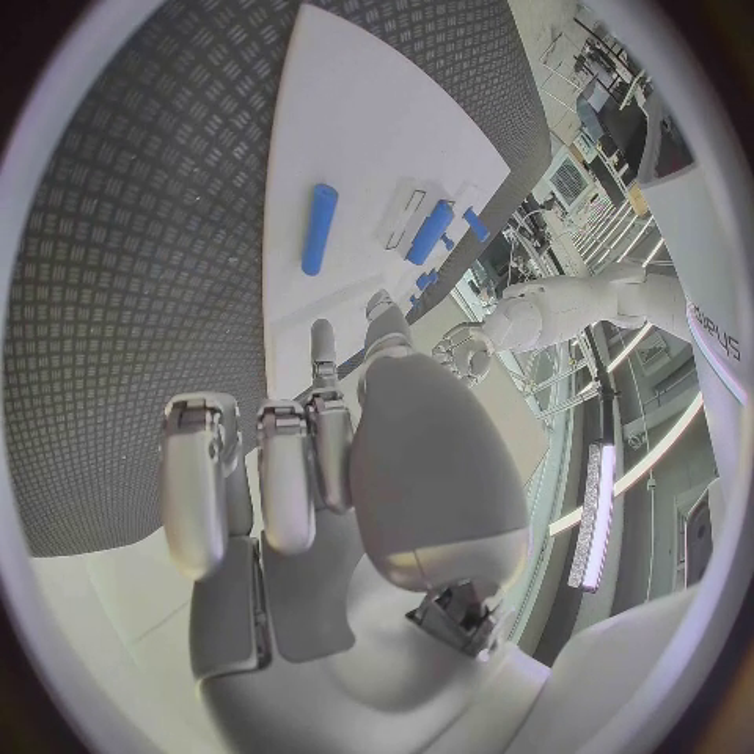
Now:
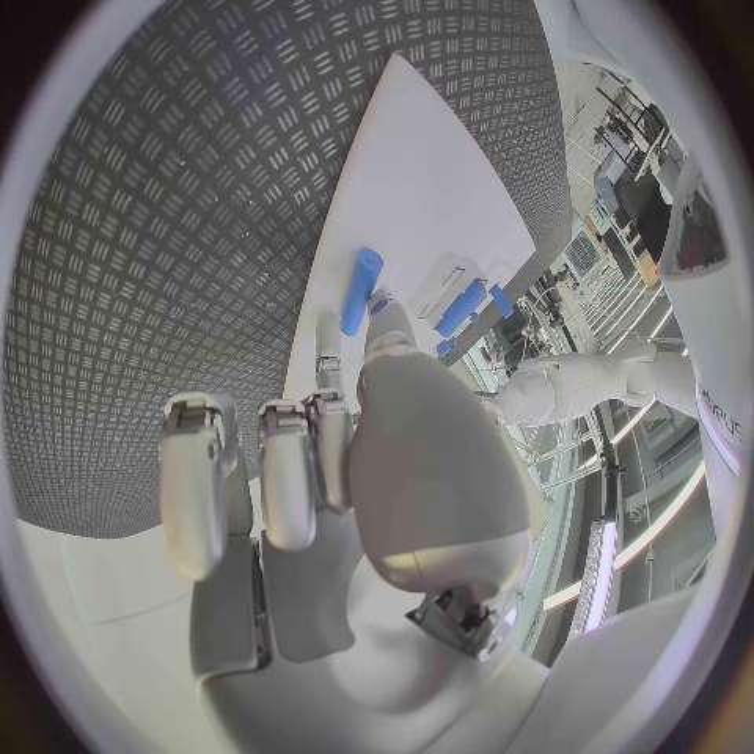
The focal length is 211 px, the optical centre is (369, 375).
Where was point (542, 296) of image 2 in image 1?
[525, 220]
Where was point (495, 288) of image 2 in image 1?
[469, 213]
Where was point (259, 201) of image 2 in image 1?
[204, 166]
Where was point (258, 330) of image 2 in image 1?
[226, 287]
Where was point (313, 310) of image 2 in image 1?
[274, 256]
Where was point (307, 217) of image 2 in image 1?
[250, 168]
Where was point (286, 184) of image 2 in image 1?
[224, 145]
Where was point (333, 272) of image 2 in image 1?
[286, 214]
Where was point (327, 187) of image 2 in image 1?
[263, 137]
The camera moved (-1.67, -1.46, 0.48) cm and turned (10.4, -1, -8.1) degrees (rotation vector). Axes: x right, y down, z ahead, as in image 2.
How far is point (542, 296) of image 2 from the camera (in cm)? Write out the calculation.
Match in image 1: (525, 220)
Lens distortion: too large to triangulate
Estimated depth ≈ 61.5 cm
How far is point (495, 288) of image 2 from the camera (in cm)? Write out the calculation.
Match in image 1: (469, 213)
Lens distortion: too large to triangulate
Estimated depth ≈ 27.0 cm
